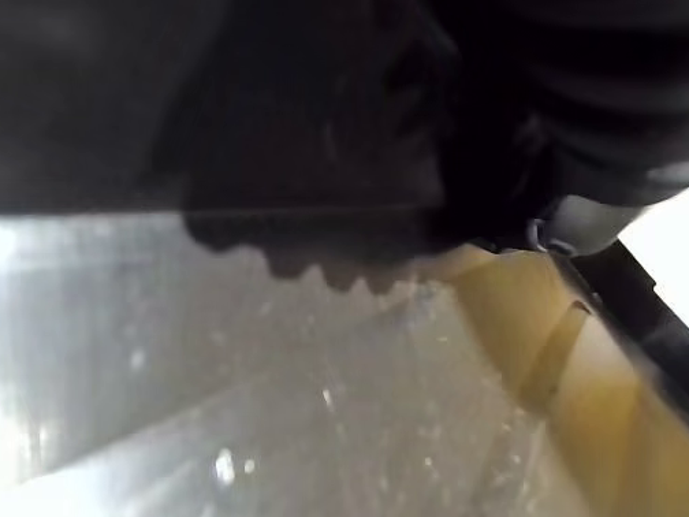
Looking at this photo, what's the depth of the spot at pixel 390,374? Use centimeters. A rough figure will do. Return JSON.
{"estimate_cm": 10}

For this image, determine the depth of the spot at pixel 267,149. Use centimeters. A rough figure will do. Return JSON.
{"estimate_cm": 9}

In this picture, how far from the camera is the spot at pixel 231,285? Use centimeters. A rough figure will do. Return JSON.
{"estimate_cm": 9}

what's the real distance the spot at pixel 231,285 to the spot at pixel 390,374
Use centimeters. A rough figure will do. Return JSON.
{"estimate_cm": 4}

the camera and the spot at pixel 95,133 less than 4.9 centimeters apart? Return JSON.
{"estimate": false}

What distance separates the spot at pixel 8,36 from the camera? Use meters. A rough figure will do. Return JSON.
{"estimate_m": 0.06}

